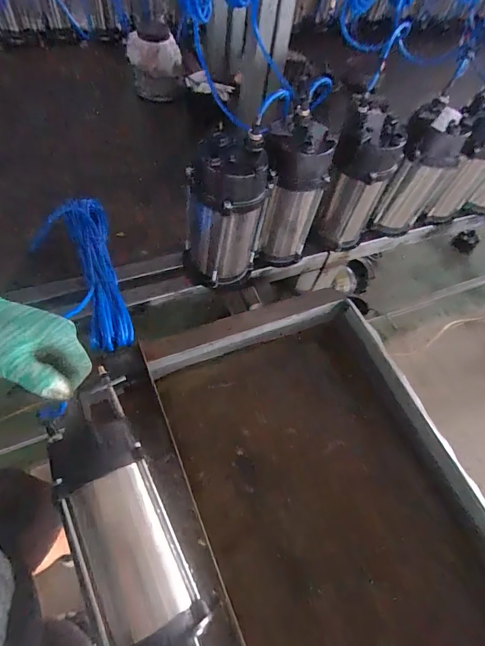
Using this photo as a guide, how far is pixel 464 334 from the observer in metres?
1.661

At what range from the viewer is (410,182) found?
2.408 ft

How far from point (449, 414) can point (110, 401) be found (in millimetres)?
1427

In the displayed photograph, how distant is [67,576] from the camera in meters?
1.019

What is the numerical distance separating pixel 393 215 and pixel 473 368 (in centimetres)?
113.2

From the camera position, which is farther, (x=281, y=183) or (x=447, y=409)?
(x=447, y=409)

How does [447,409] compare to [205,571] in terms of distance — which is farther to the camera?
[447,409]

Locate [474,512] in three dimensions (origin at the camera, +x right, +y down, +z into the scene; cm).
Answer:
(40.6, 33.1, 62.6)

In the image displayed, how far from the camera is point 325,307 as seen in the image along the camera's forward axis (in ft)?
2.444

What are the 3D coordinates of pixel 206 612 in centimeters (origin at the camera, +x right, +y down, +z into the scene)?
(-3.8, 30.5, 37.6)

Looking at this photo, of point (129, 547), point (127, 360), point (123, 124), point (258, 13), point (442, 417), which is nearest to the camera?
point (129, 547)

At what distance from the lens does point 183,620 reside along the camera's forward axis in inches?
14.53

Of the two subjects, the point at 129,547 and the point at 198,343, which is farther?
the point at 198,343

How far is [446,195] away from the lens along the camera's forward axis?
2.663 feet

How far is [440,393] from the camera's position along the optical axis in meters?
1.495

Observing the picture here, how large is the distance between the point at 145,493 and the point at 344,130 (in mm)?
657

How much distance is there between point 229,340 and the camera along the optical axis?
2.270 ft

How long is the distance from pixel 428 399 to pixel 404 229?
0.924 metres

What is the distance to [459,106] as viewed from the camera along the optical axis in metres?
0.715

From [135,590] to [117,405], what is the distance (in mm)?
226

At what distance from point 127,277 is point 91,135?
2.388ft

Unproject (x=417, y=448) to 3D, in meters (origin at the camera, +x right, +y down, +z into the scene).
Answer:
(0.340, 0.245, 0.696)

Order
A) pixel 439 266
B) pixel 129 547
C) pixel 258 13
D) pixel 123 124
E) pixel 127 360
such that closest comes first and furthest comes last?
pixel 129 547 < pixel 127 360 < pixel 258 13 < pixel 123 124 < pixel 439 266
